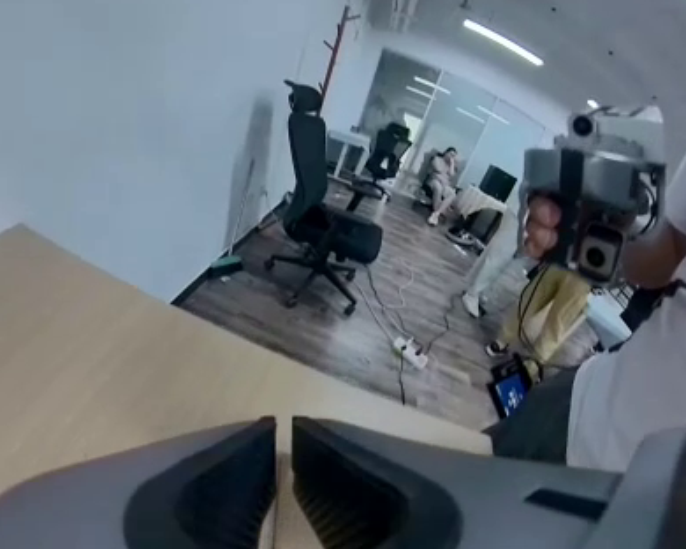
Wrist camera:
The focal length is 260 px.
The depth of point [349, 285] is 1859 millimeters.
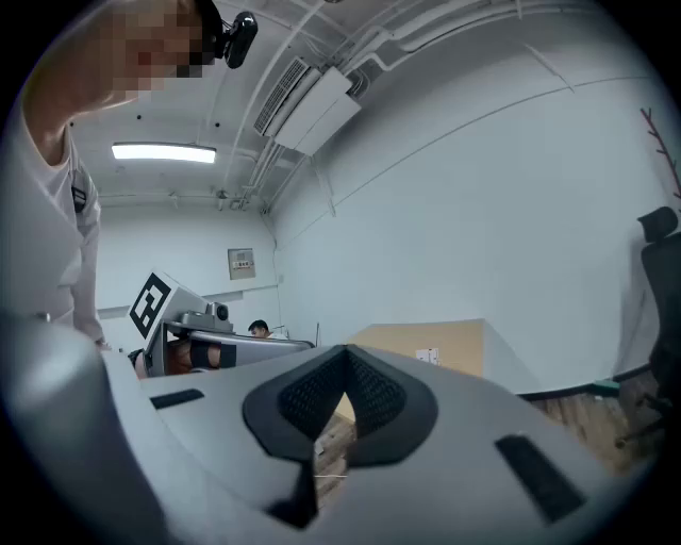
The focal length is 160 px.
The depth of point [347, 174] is 1626 millimeters.
